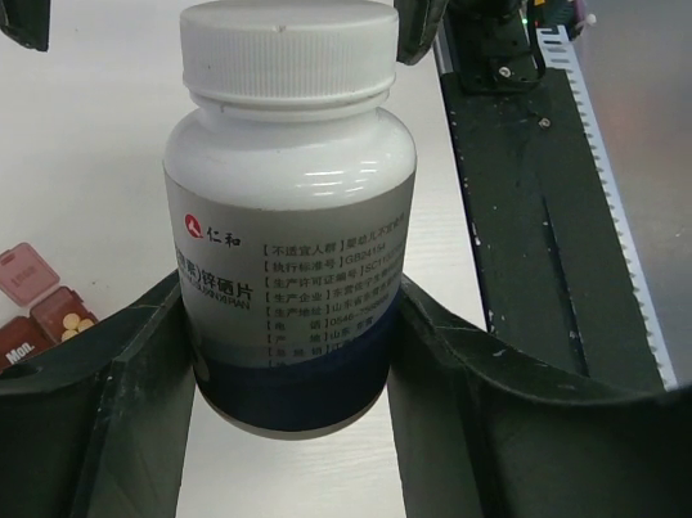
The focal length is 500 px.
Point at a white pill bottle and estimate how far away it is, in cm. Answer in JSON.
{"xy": [290, 167], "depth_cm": 8.1}
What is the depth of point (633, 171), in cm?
41.4
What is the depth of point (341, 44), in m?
0.075
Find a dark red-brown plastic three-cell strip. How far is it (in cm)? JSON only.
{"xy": [21, 274], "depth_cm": 28.9}
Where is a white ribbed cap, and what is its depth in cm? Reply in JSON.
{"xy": [261, 52], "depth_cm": 7.5}
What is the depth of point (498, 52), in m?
0.430
